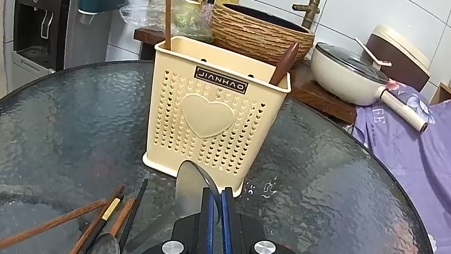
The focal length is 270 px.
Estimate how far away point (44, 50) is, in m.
0.812
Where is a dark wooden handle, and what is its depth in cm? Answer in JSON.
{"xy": [285, 62], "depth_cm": 29.1}
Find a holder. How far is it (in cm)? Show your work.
Pixel: (219, 115)
Edges: (151, 97), (266, 134)
Apparent size = √((266 − 151)² + (134 − 97)²) = 121 px
Actual size ≈ 13.1 cm
Depth = focal length × actual size ÷ apparent size = 270 × 13.1 ÷ 121 = 29.2 cm
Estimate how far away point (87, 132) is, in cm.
36.0
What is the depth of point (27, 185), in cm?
25.0
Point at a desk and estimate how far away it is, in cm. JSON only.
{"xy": [41, 128], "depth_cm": 33.6}
